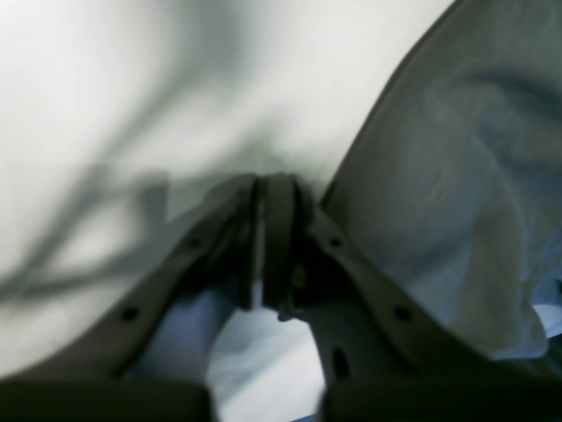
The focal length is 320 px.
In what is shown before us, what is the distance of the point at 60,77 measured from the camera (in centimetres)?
7.8

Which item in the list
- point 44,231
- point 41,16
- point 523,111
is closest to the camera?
point 41,16

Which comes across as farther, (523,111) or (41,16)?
(523,111)

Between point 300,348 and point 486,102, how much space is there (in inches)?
6.01

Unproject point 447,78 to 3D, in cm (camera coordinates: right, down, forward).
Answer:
(6.0, -4.8, 12.0)

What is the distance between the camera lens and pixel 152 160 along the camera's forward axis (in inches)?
3.85

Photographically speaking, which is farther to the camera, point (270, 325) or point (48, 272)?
point (270, 325)

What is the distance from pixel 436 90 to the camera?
11.9 centimetres

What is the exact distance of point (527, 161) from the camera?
0.521 feet

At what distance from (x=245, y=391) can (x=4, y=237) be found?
15.3cm

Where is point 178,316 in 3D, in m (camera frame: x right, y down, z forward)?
(-0.022, 0.022, 0.067)

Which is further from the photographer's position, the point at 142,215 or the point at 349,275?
the point at 142,215

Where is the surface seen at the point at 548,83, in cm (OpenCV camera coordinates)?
(11.6, -5.6, 14.4)

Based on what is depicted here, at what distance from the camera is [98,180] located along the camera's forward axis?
95 mm

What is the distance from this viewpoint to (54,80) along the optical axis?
3.06 inches

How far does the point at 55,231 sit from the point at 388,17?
0.410 feet

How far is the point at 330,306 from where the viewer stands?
0.084m

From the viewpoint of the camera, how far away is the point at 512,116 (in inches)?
5.60

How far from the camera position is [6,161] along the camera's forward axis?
0.084 meters

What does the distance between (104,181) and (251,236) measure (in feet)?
0.157

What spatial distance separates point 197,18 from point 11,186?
2.74 inches

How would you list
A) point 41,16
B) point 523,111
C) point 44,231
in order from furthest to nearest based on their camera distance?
1. point 523,111
2. point 44,231
3. point 41,16
